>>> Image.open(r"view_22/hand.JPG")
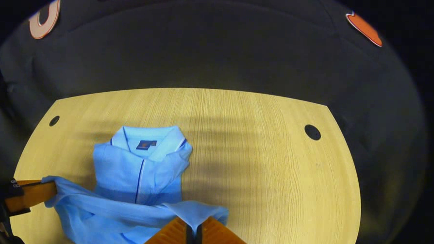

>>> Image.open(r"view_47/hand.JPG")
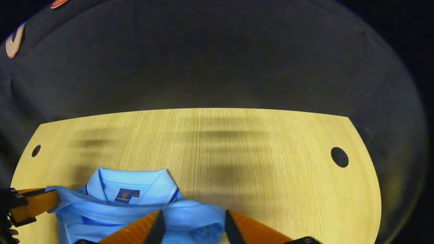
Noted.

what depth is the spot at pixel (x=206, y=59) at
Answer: ~10.2 in
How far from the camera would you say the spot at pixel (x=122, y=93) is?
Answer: ~12.3 in
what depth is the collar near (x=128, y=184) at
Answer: ~8.3 in
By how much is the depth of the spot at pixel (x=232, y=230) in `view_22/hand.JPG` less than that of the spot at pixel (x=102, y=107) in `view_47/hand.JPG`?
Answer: 5.6 in
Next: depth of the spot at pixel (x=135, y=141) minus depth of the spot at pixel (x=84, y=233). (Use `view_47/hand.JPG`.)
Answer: ~7.6 in
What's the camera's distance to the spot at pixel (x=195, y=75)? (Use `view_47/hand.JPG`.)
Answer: ~11.5 in
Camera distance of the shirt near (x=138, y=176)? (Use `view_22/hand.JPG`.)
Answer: ~9.2 in
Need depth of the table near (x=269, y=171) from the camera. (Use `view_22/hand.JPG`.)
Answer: ~11.2 in
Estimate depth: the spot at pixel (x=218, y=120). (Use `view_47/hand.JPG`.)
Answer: ~13.8 in
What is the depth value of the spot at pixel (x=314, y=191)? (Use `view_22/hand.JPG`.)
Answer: ~9.9 in
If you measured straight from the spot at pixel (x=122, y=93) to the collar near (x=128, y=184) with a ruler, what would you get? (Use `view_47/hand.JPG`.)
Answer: ~9.3 in
